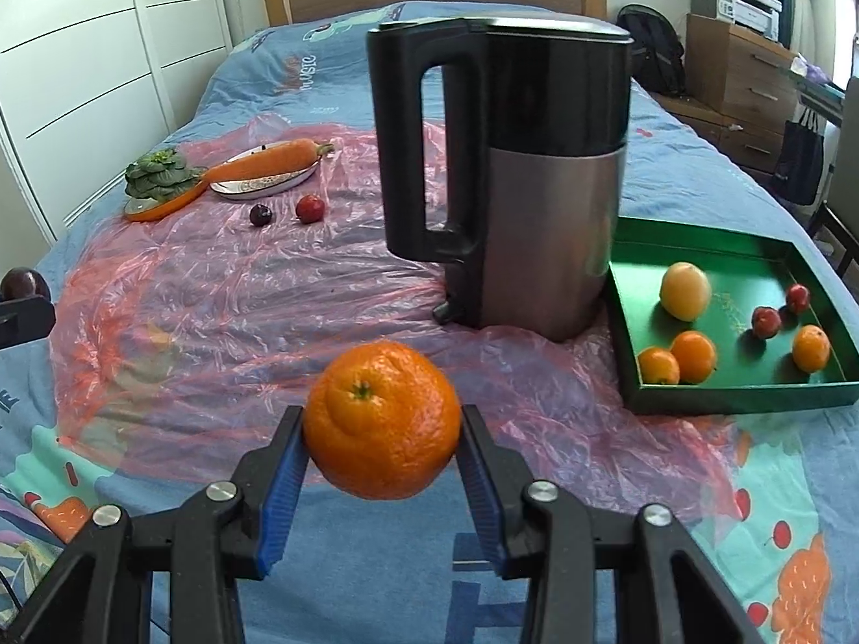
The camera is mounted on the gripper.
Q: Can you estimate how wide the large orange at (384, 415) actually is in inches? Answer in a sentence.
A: A gripper closing on the large orange at (384, 415) needs an opening of about 1.6 in.
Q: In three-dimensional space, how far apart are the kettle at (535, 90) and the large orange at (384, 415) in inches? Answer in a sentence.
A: distance from the kettle at (535, 90) to the large orange at (384, 415) is roughly 7.3 in
